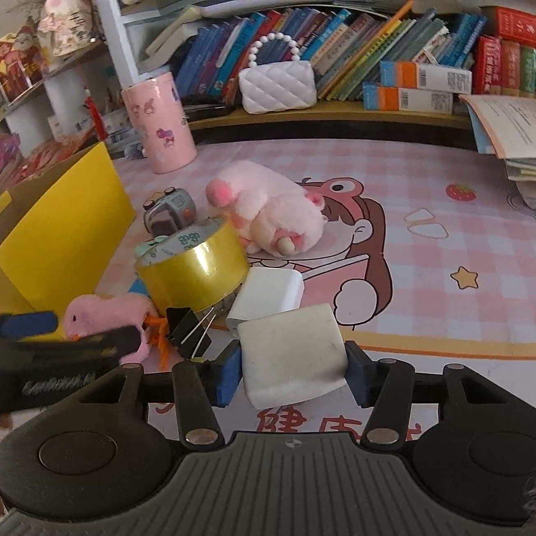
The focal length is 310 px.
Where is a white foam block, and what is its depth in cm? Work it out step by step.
Location: (294, 352)
Endpoints: (243, 369), (343, 344)
Span in the image = √((343 - 243)² + (369 - 344)²) = 103 px
Physical span ≈ 4.5 cm
Distance = focal length × physical span / span in the image = 310 × 4.5 / 103 = 13.5 cm
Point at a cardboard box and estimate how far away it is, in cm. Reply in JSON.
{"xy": [47, 240], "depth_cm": 21.7}
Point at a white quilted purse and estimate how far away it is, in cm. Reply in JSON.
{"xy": [278, 86], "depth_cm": 43.4}
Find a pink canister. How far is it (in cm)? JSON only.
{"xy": [154, 109], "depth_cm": 38.4}
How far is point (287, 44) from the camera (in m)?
0.41
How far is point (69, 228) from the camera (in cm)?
24.9
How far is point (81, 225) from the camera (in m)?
0.27
